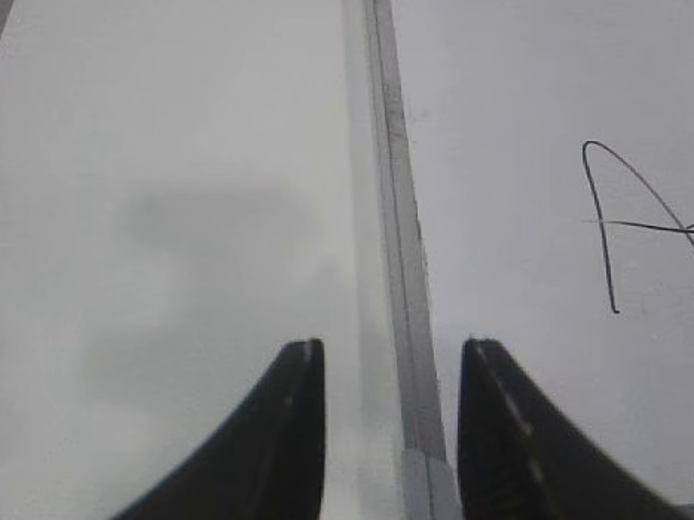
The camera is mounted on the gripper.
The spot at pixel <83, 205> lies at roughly 40.1 cm from the camera.
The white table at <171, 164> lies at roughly 41.3 cm from the camera.
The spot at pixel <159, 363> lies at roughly 34.9 cm from the camera.
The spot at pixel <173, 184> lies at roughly 40.5 cm from the camera.
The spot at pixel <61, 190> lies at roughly 40.8 cm from the camera.
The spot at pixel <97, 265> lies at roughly 38.0 cm from the camera.
